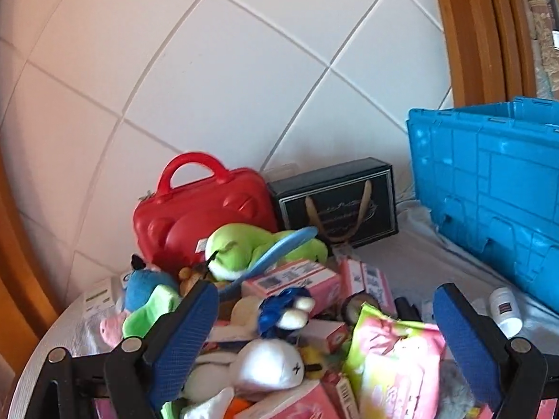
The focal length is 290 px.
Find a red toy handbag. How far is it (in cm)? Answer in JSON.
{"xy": [171, 221], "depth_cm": 49.7}
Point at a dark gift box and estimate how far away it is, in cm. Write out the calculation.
Location: (338, 198)
Opposite edges: (279, 222), (393, 193)
Size in pixels = √((393 − 279)² + (222 − 193)²) = 118 px
True size ≈ 27.1 cm
Depth = focal length × true size / size in pixels = 290 × 27.1 / 118 = 66.6 cm
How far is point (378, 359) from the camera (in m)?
0.256
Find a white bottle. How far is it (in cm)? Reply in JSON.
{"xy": [503, 308], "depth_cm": 36.0}
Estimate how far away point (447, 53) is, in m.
0.843
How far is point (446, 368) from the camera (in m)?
0.276
